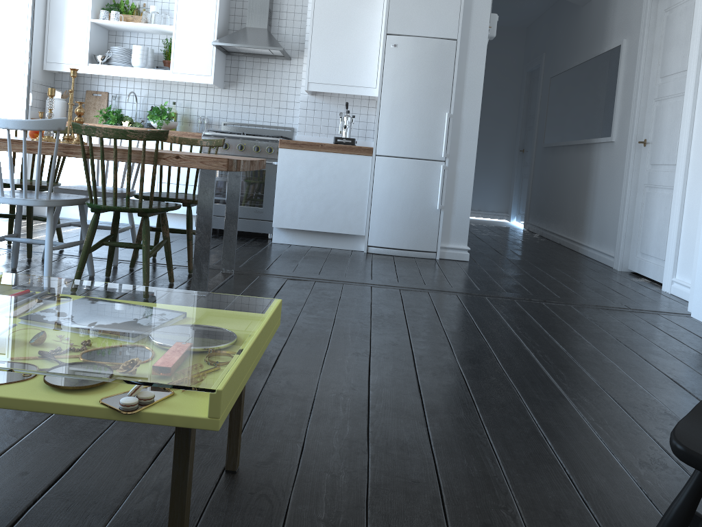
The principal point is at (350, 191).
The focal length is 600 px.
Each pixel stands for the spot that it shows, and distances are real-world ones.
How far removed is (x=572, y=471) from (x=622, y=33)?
16.8ft

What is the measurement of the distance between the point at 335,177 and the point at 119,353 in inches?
180

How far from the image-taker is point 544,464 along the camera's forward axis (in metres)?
1.61

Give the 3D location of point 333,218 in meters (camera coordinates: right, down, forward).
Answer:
(-0.15, 0.23, 5.04)

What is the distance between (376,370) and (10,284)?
188 inches

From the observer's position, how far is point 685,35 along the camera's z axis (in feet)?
15.2

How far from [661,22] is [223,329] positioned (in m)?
5.66

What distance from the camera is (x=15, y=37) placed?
1364 cm

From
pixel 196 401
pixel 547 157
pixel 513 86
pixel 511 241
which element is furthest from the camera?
pixel 513 86

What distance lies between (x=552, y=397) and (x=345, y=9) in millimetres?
3972

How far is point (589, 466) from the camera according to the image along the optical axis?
5.33 ft

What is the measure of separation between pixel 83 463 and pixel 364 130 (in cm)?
450

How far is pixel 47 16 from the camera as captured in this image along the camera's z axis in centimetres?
550

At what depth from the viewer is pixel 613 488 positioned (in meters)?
1.51

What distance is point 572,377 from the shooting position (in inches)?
92.0

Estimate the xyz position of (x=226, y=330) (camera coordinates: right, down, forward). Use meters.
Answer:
(-1.52, 1.70, 7.39)

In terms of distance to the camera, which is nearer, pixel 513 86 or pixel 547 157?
pixel 547 157

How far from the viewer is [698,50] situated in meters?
4.27

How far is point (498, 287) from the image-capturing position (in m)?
4.02

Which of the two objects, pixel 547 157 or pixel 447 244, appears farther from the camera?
pixel 547 157

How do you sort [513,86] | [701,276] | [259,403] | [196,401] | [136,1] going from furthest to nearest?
1. [513,86]
2. [136,1]
3. [701,276]
4. [259,403]
5. [196,401]

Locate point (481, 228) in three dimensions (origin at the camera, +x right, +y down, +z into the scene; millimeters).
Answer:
(1756, 493, 8118)
